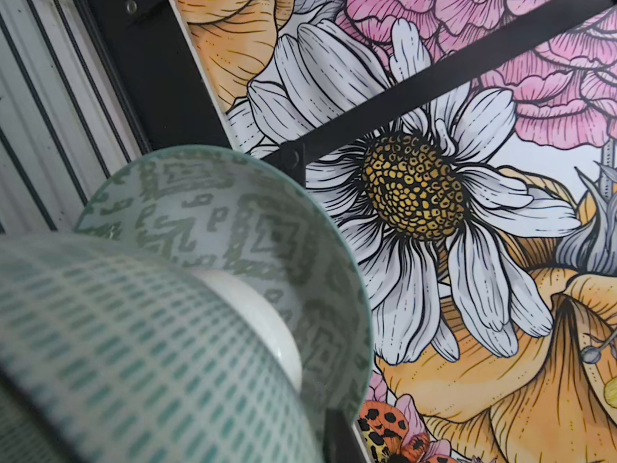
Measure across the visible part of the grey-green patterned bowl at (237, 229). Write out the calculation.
True size ≈ 9.9 cm
Opposite edges: (129, 164), (373, 345)
Size in pixels = √((373 − 129)² + (345 − 164)²) = 304 px
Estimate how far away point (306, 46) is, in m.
0.368
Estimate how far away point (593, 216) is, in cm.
32.4
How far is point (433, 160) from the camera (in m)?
0.352
